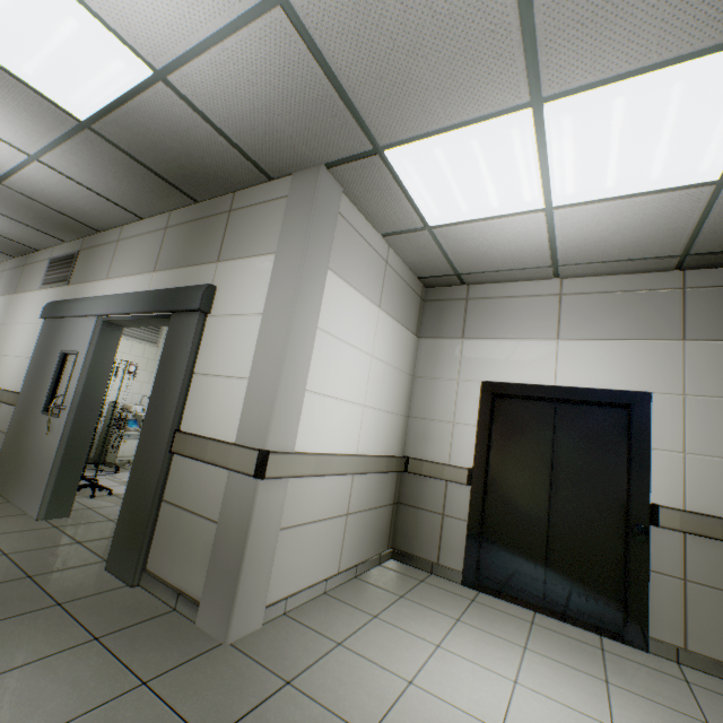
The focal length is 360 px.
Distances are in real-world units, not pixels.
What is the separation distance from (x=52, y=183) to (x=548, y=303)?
17.3 feet

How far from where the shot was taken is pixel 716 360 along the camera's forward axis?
3.12m

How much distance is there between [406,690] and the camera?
2021 mm

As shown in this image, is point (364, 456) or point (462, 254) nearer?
point (364, 456)

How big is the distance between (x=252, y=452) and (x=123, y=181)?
9.58 ft

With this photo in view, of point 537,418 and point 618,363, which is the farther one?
point 537,418

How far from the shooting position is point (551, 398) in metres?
3.69

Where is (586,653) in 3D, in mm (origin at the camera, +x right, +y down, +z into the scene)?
(1702, 2206, 2730)

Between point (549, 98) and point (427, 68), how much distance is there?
695 millimetres

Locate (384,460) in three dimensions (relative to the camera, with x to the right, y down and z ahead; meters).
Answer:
(0.24, 1.04, 3.80)

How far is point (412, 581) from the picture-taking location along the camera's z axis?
3.57 meters

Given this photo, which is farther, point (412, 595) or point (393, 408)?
point (393, 408)

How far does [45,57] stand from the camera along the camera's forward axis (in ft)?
7.25

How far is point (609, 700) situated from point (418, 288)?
3.85 meters

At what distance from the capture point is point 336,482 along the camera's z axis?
3.14m

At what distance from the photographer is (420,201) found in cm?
300

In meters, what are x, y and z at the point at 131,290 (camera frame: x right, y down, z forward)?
(-2.45, -0.75, 3.85)

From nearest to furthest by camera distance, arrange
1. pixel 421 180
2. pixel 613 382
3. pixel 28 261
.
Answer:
pixel 421 180, pixel 613 382, pixel 28 261

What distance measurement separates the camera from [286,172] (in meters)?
2.90

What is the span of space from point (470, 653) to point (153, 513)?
98.2 inches

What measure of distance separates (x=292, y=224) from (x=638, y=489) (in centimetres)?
368

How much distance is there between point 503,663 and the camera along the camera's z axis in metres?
2.43

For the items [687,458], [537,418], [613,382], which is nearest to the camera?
[687,458]
